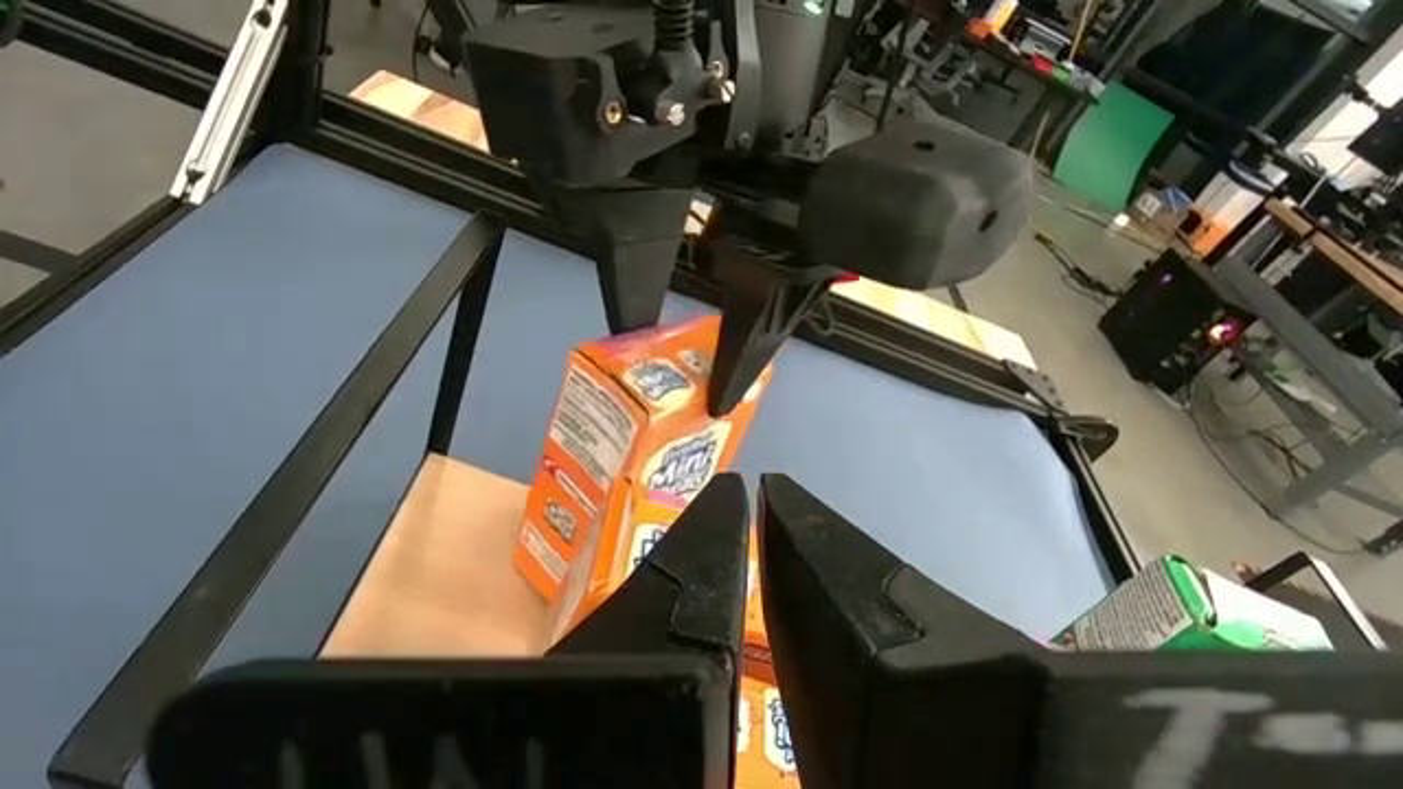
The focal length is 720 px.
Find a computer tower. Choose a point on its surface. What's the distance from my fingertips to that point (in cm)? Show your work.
Where the fingertips would meet: pixel (768, 515), depth ≈ 10.9 cm
Computer tower: pixel (1171, 321), depth ≈ 321.4 cm
Forward = object depth − fingertip depth = 321.4 − 10.9 = 310.5 cm
Right of the fingertips ≈ 212.6 cm
Down from the fingertips ≈ -34.5 cm
Straight-line distance = √(forward² + right² + down²) = √(310.5² + 212.6² + (-34.5)²) = 377.9 cm
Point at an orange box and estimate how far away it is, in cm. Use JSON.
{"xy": [641, 448], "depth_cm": 23.2}
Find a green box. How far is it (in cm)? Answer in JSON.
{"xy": [1176, 610], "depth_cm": 29.4}
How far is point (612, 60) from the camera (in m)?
0.168
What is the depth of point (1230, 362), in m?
3.498
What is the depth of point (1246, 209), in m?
3.832
